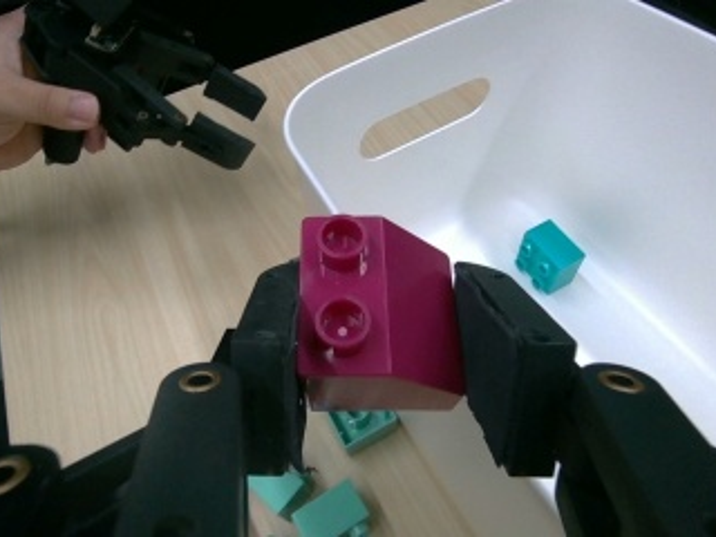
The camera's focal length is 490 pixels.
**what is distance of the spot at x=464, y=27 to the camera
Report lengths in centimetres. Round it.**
23 cm

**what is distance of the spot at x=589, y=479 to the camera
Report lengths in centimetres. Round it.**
7 cm

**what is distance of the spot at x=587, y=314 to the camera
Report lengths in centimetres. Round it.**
30 cm

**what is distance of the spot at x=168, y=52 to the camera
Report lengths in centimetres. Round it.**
30 cm

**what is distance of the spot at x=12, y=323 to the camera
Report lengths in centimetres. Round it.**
32 cm

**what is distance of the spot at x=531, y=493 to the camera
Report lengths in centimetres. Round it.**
13 cm

